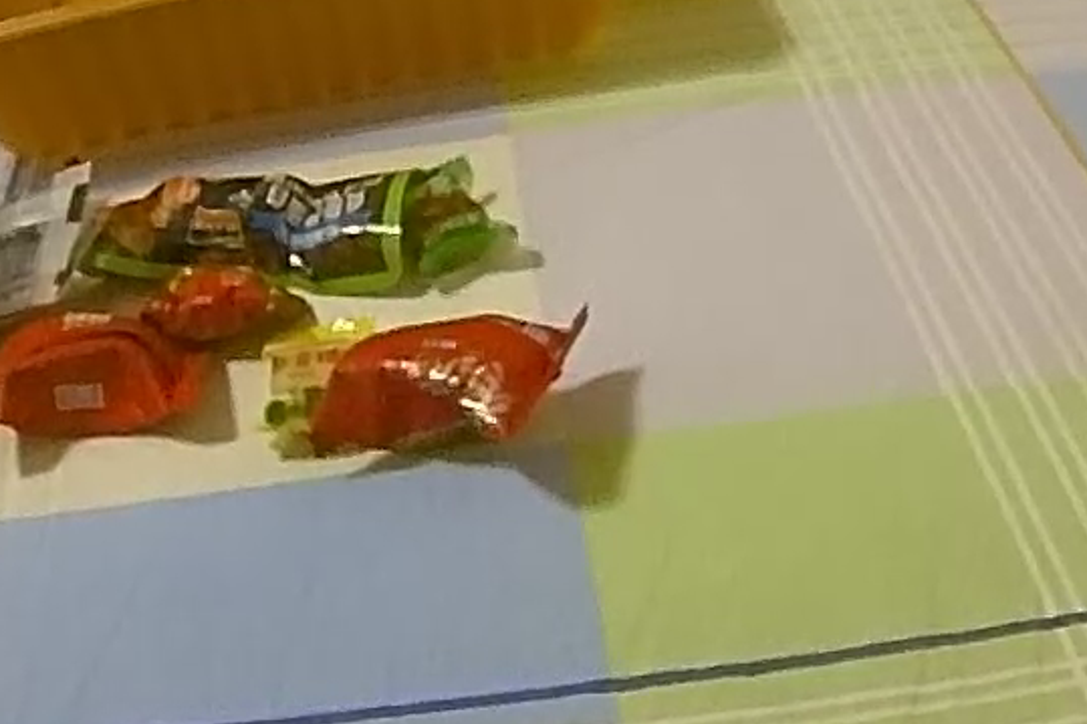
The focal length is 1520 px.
1. What width must the gripper clear to close on the red snack packet at column 438, row 380? No need to be exact. Answer in a sentence.
Width-wise, the red snack packet at column 438, row 380 comes in at 3 cm.
2. When you look at this photo, can you tell me which of the two, the green packet at column 404, row 226 or the red snack packet at column 438, row 380, is positioned farther away from the camera that took it? Answer in a sentence.
Ranking the green packet at column 404, row 226 and the red snack packet at column 438, row 380 by depth, the farther comes out as the green packet.
3. How long is the red snack packet at column 438, row 380 from one end to the other? No need to be exact. Answer in a sentence.
The maximum extent of the red snack packet at column 438, row 380 is roughly 6 cm.
